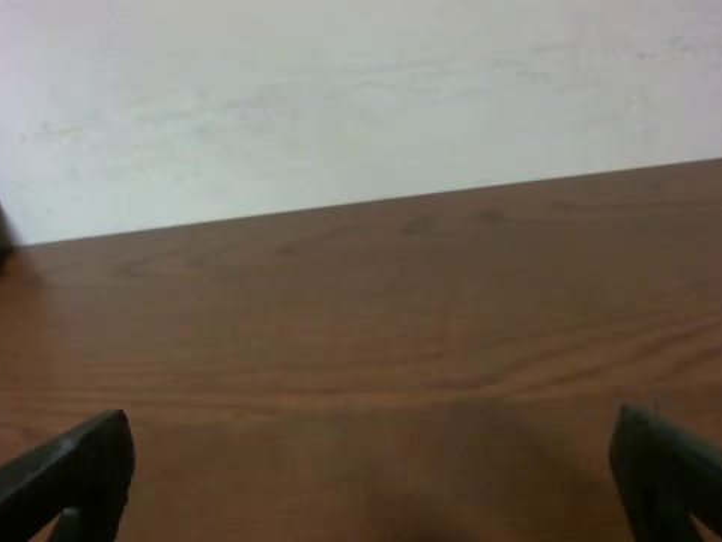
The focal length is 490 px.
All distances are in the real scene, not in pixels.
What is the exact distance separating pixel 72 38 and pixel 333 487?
54.2 centimetres

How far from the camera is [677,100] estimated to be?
51.8cm

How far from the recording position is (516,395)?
0.310 meters

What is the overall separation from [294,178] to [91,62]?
25.5 cm

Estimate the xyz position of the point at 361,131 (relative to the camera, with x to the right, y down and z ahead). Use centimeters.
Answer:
(0.1, -15.9, 55.9)

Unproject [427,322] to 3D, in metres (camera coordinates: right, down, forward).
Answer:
(0.053, 0.041, 0.388)

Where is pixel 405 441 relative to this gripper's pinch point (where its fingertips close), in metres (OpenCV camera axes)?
(0.026, 0.069, 0.200)

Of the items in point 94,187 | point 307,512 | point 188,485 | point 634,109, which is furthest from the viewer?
point 94,187

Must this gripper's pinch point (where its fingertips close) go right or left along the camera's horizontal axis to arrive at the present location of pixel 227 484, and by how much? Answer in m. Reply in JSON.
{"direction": "left", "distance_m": 0.080}

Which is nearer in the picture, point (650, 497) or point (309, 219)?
point (650, 497)

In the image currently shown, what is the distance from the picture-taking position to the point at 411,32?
1.647ft

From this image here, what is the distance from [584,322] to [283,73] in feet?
1.300

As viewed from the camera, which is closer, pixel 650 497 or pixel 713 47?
pixel 650 497

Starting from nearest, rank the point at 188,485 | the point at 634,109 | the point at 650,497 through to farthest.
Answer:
the point at 650,497, the point at 188,485, the point at 634,109

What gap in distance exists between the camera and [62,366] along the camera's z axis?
1.363 ft

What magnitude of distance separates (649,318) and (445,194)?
289 mm

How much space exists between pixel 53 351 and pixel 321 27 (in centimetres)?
40.6

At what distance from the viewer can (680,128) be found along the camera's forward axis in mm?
533

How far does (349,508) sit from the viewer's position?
0.865 ft

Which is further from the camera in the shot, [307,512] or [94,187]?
[94,187]

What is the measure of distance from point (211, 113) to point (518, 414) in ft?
1.512

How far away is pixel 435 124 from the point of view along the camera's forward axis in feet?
1.800

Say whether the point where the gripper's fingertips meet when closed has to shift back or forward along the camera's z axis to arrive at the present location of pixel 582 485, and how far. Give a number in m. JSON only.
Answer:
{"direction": "forward", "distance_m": 0.158}

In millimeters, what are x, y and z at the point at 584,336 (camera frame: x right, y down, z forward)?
(160, 47, 346)

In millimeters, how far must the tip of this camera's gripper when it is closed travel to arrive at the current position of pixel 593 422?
238

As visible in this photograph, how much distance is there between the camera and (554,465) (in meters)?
0.264

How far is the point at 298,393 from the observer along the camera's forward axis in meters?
0.344
